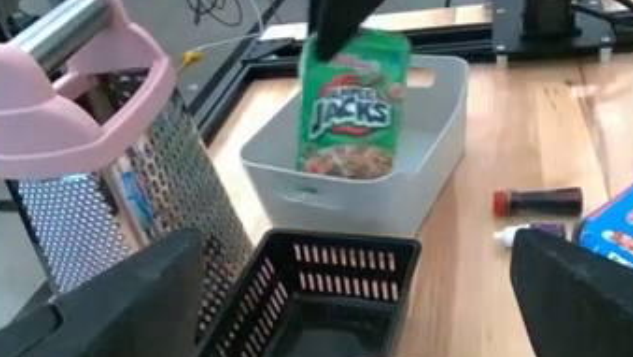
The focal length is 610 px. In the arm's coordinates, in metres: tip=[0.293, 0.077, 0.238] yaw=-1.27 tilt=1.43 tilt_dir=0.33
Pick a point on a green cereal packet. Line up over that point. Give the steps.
Green cereal packet: at (355, 103)
Spot straight below the gripper: below the image
Gap right in the image ≈ 0.002 m
Gap up in the image ≈ 0.323 m
Image right, in the arm's axes = (cos(yaw), sin(yaw)) = (cos(-1.27), sin(-1.27)) = (0.296, -0.955)
Image up, in the arm's axes = (-sin(yaw), cos(yaw)) = (0.955, 0.296)
Move = gap right × image right + gap up × image up = 0.002 × (0.296, -0.955) + 0.323 × (0.955, 0.296) = (0.309, 0.094) m
Goal = tip + move = (0.293, 0.077) + (0.309, 0.094) = (0.602, 0.171) m
Length of the move = √(0.309² + 0.094²) = 0.323 m
Already lined up (within 0.02 m)? 0.323 ≥ 0.02, so no
